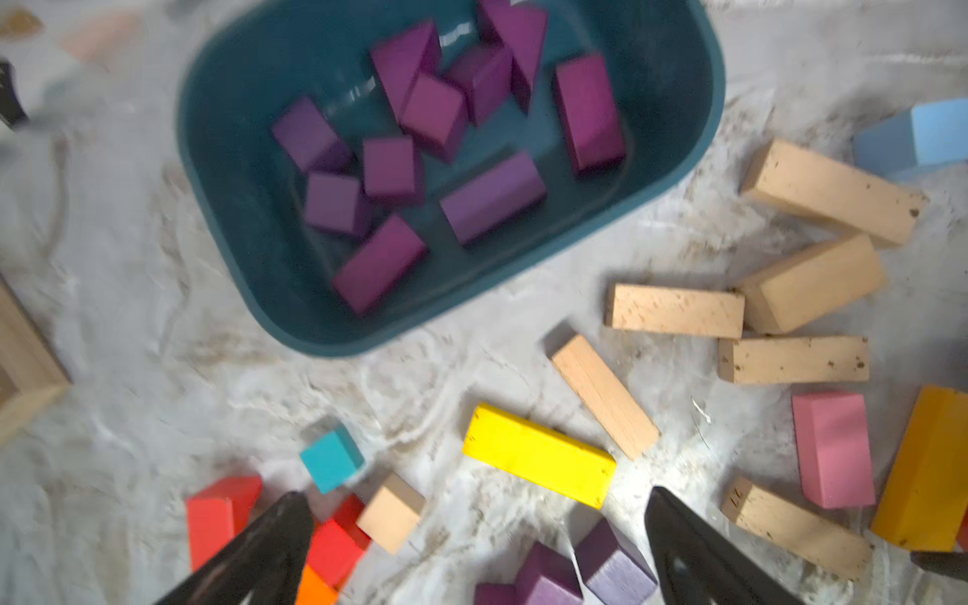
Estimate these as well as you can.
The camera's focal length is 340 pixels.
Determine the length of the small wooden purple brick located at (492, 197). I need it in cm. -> Approx. 6.0 centimeters.
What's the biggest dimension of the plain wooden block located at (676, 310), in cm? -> Approx. 8.0 centimeters.
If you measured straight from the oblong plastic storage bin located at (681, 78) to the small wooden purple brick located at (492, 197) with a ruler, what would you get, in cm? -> Approx. 11.1 centimeters.
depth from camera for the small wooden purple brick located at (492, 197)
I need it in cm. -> Approx. 20.4 centimeters.
